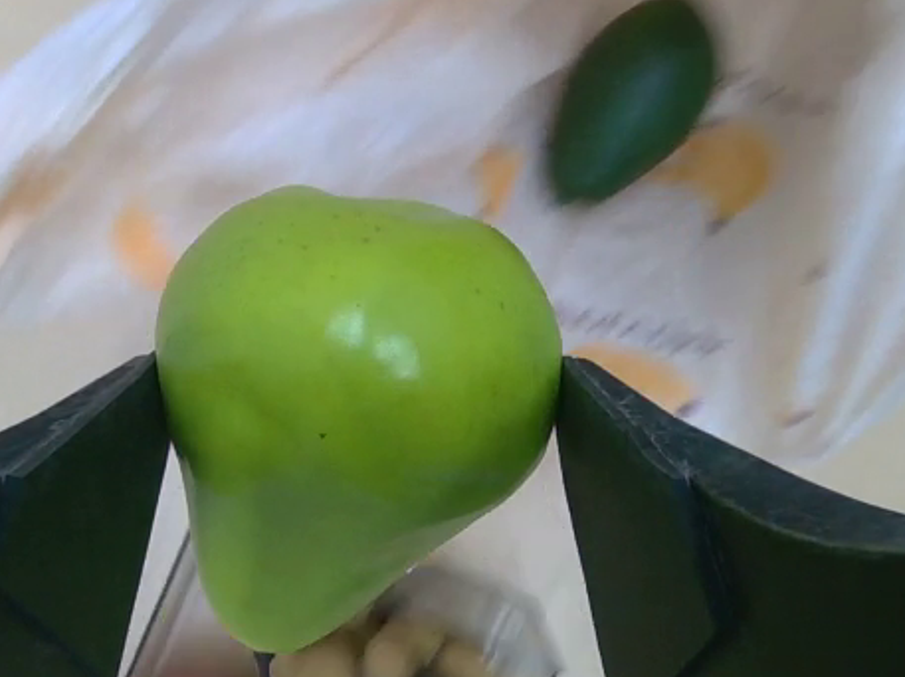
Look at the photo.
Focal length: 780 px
the green pear width, estimated: 69mm
the green pear depth value: 117mm
range to the dark green fruit: 306mm
